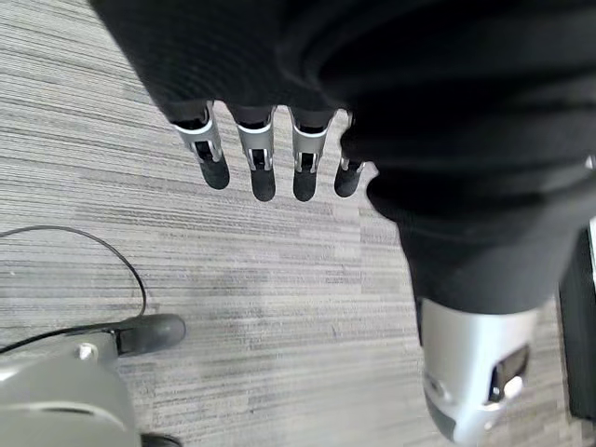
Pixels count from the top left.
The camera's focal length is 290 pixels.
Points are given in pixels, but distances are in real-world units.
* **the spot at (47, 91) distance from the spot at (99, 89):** 3.3 inches
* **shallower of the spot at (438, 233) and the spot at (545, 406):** the spot at (438, 233)
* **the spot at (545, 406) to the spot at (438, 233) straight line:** 56.0 inches
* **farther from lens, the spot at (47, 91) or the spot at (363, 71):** the spot at (47, 91)
